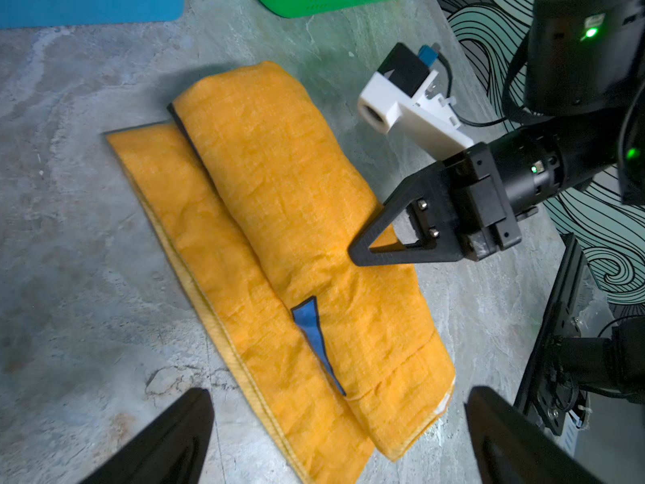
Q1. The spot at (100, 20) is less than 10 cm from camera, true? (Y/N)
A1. N

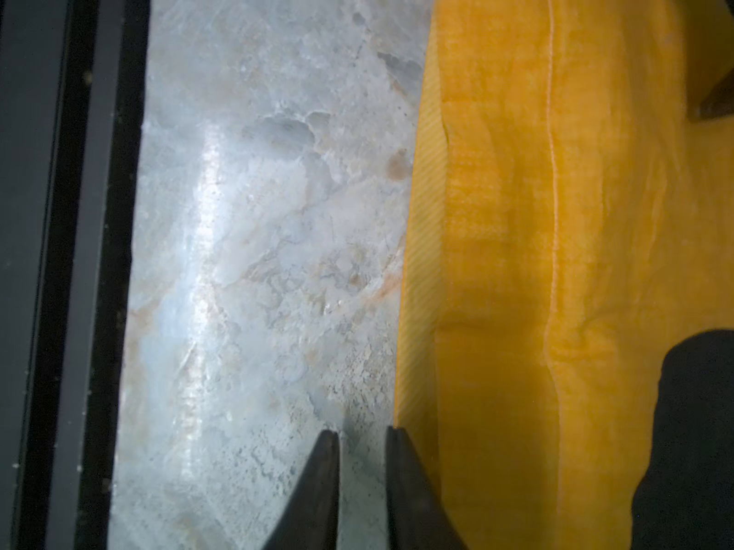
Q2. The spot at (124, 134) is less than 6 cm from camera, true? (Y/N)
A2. N

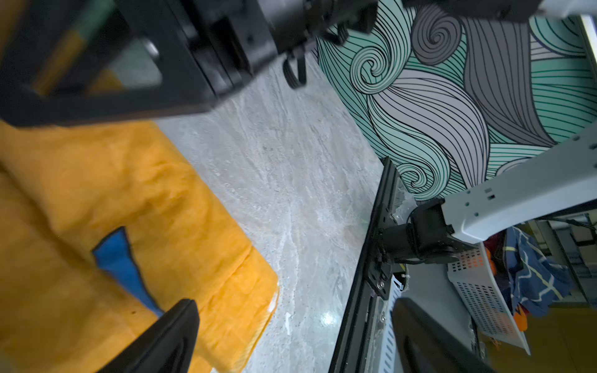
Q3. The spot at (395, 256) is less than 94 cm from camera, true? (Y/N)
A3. Y

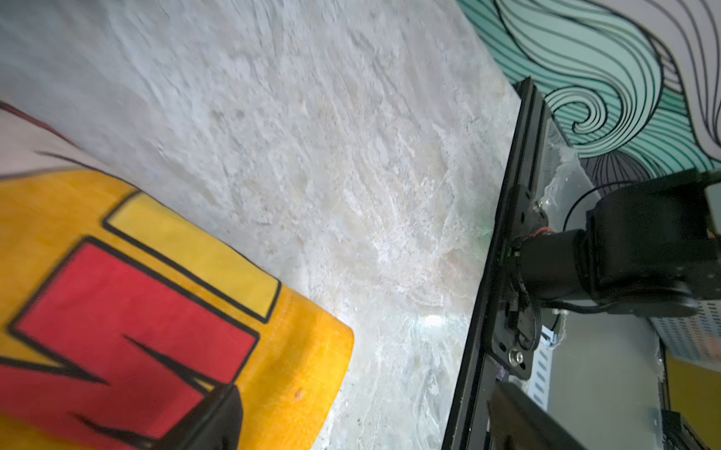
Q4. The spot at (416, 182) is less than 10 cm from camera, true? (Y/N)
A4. N

